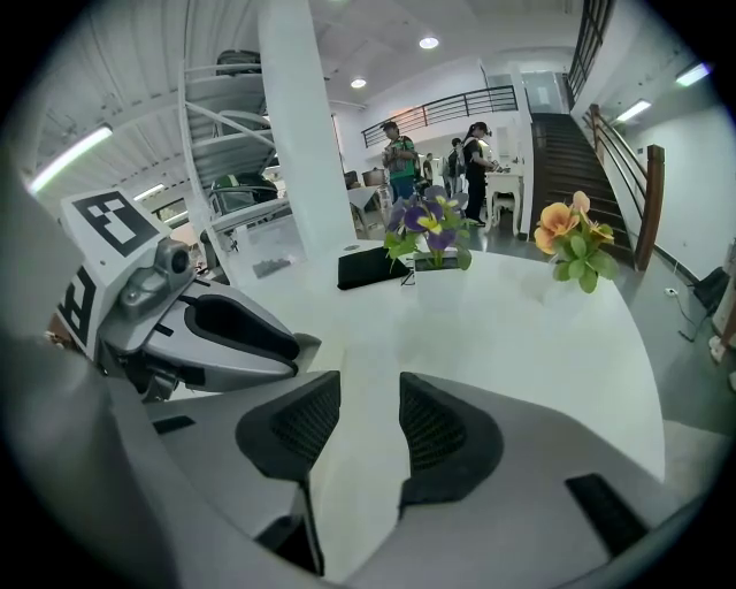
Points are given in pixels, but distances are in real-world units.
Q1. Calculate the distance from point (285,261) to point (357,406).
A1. 45.4 inches

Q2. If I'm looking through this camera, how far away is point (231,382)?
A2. 3.4 inches

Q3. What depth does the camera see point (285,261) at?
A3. 43.6 inches

